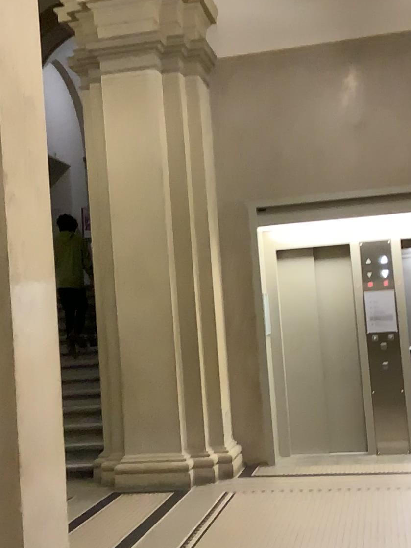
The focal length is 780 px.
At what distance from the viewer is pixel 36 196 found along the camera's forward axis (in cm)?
387

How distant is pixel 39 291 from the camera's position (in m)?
3.85

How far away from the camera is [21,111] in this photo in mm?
3832

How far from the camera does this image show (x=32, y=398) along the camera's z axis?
3834 millimetres

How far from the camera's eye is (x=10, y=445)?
365cm
